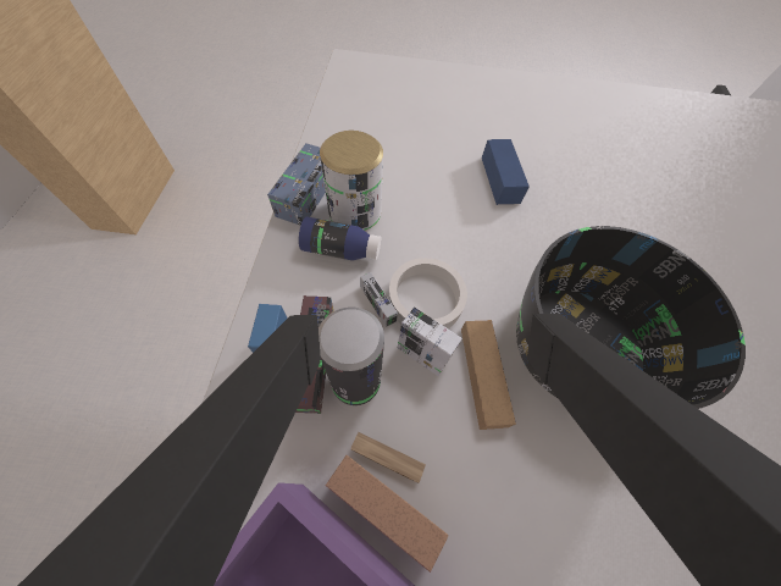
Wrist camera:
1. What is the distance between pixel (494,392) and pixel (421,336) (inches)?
Around 4.0 inches
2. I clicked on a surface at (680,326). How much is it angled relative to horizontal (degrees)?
Around 79°
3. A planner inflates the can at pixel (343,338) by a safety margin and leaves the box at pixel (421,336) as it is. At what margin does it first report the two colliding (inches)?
Around 1.3 inches
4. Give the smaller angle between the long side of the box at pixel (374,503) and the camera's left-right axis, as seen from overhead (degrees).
Around 34°
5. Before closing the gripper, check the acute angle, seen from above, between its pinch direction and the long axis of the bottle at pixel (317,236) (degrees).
Around 11°
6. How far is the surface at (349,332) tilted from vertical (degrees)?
Around 90°
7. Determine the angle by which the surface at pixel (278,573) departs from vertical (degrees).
Around 90°
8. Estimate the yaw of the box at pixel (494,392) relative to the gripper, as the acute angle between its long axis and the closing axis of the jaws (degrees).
Around 86°
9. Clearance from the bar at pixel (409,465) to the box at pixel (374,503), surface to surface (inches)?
Around 0.3 inches
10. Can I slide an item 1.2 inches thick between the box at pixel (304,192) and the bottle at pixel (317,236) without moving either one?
No
